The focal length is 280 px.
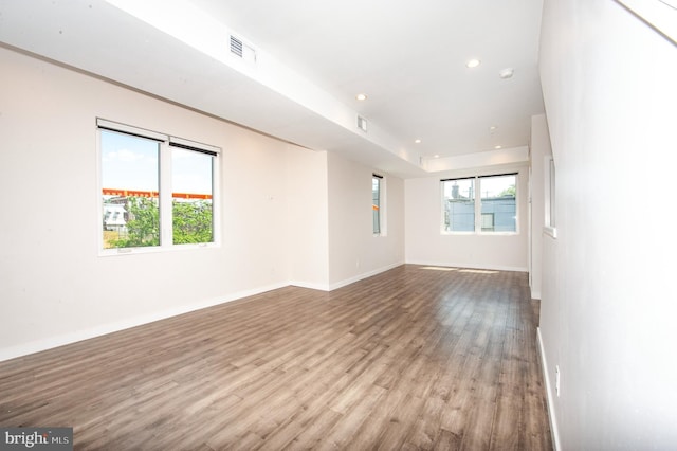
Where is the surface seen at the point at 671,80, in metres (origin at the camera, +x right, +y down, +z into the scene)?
(0.59, -0.26, 0.49)

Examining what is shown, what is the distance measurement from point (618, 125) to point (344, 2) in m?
2.27

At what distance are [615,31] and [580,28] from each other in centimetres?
51

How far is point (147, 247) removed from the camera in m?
3.83

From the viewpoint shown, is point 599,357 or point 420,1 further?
point 420,1

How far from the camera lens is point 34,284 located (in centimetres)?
286

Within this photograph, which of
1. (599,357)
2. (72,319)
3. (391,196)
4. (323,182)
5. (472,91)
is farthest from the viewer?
(391,196)

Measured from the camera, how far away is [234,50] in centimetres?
254

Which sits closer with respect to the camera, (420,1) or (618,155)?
(618,155)

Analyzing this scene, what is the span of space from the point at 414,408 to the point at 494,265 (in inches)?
268

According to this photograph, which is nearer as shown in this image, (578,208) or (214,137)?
(578,208)

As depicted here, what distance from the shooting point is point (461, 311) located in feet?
13.4

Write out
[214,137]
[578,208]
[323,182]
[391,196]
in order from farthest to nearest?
1. [391,196]
2. [323,182]
3. [214,137]
4. [578,208]

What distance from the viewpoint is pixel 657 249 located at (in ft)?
1.80

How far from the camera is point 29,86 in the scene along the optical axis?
9.40 feet

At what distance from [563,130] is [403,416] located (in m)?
1.99

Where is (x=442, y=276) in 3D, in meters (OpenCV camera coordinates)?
(2.50, 1.23, 6.69)

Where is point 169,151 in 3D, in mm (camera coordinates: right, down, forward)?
(-2457, -1070, 4059)

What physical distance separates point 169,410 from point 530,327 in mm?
3819

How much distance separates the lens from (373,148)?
5.24 metres

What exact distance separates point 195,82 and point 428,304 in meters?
4.26

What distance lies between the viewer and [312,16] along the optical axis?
240 centimetres

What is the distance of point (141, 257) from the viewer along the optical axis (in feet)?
12.1
